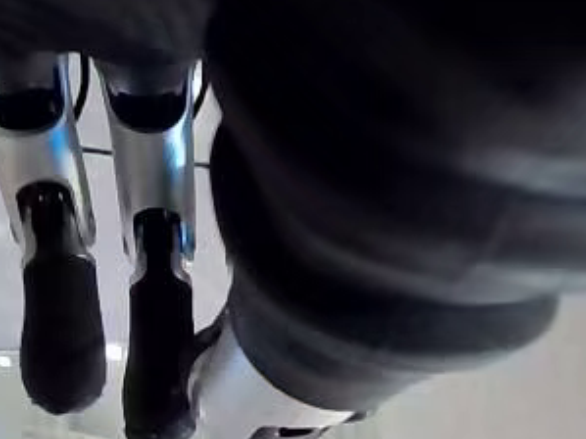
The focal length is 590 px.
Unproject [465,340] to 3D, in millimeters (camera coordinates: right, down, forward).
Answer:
(23, 17, 82)

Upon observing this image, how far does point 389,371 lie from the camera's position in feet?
0.32

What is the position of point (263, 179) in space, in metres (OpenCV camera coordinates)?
(-0.004, -0.005, 0.076)

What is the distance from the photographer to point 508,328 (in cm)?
8.2

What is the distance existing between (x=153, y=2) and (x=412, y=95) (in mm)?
37

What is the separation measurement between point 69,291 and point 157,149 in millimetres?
37

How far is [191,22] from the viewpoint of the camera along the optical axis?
7.8 cm

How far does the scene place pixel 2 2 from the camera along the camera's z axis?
84mm

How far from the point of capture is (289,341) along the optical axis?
0.349 feet

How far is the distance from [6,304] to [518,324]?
21.83 inches

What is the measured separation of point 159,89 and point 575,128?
7.1 cm

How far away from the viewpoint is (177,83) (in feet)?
0.35

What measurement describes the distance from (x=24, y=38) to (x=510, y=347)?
8.4cm

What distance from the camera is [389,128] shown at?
6.1 centimetres

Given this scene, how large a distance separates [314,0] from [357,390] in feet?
0.26

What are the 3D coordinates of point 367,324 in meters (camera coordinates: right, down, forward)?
(0.010, 0.015, 0.081)

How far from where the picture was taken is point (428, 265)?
0.07m

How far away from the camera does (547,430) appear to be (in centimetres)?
104.4
